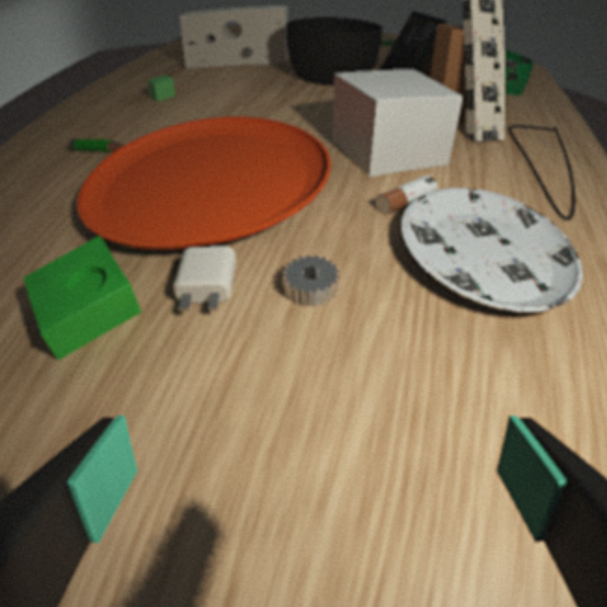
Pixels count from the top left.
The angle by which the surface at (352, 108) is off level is 90 deg.
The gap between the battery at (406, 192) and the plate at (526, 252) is 10 mm.
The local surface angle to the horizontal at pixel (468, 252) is 0 deg.
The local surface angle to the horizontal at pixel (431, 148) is 90 deg.
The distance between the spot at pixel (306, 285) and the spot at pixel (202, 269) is 80 mm.
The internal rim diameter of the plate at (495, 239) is 163 mm.
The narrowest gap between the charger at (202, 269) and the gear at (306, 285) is 39 mm.
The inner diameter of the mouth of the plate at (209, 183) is 268 mm.
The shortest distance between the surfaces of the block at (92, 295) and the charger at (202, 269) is 29 mm.
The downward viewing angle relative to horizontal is 47 deg.
